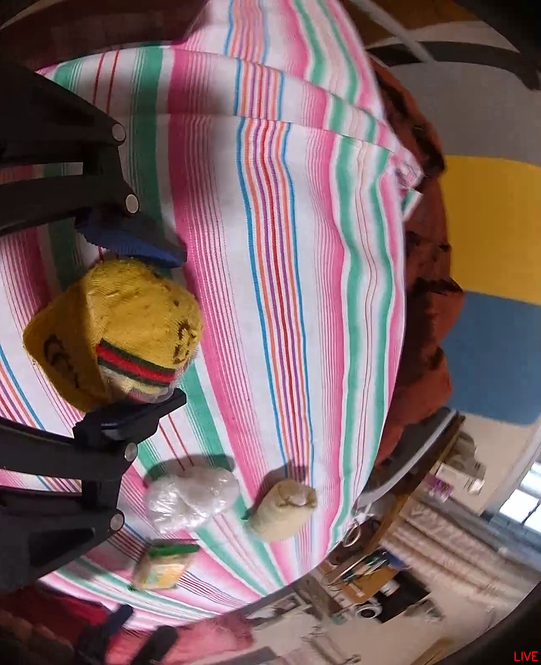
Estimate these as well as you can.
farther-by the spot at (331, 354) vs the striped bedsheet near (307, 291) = 26 millimeters
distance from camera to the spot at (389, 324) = 222 millimeters
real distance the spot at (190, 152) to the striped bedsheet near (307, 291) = 112 millimeters
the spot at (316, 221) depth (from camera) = 157 millimeters
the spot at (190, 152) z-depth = 107 millimeters
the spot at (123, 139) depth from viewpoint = 62 millimeters
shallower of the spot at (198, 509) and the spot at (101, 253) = the spot at (101, 253)
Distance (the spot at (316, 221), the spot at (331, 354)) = 100 millimeters
